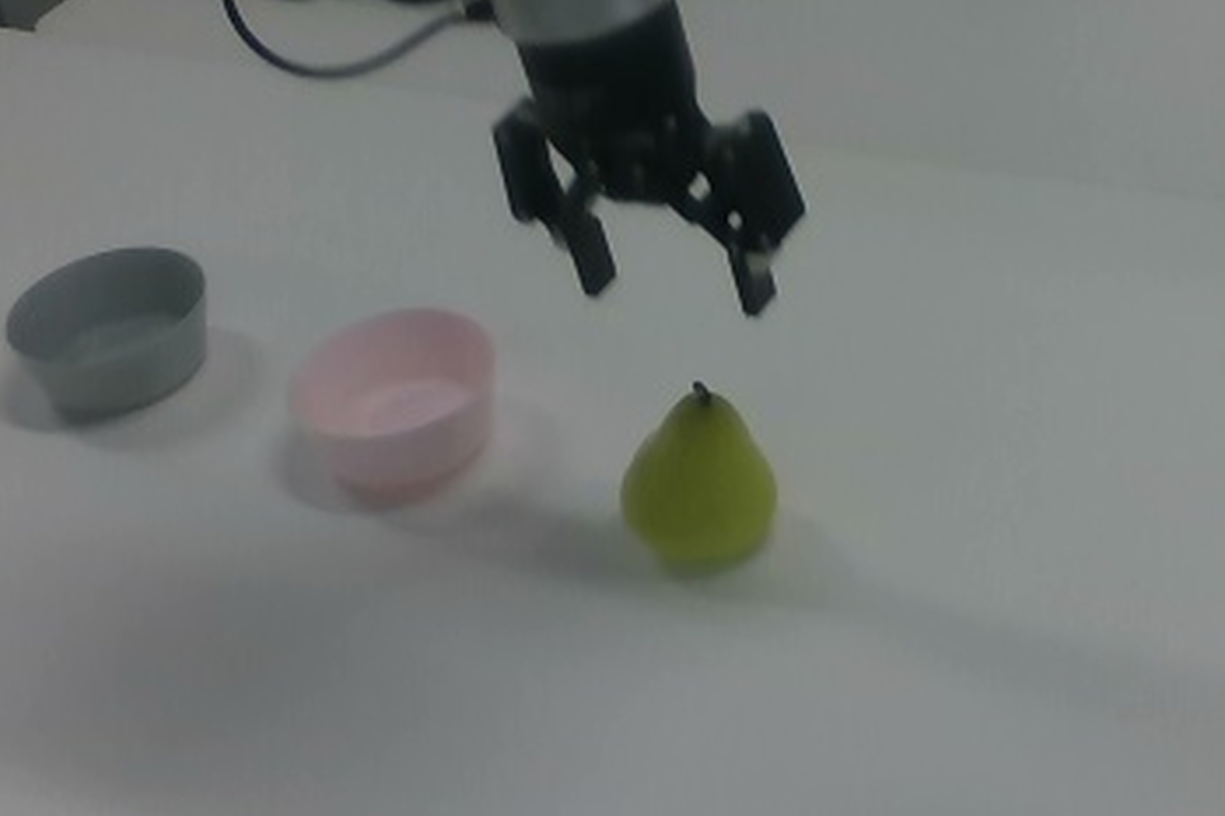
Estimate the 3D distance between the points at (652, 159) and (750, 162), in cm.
5.1
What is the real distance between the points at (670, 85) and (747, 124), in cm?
3.9
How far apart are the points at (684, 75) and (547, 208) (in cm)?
12.1
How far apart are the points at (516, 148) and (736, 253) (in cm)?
11.9
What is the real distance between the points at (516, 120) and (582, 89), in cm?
8.7
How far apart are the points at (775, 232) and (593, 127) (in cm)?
9.5
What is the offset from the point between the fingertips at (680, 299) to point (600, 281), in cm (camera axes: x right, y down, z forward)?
-4.0, -0.8, 1.8
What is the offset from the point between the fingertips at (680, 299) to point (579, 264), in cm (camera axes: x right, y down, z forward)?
-4.9, -1.7, 0.5
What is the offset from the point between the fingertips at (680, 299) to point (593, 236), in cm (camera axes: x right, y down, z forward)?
-4.3, -3.1, 0.9
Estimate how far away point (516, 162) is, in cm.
101.3
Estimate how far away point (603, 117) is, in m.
0.933
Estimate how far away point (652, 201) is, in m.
0.983
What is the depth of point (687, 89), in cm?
95.0
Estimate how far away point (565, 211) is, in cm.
101.6
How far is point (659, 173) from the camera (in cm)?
96.4
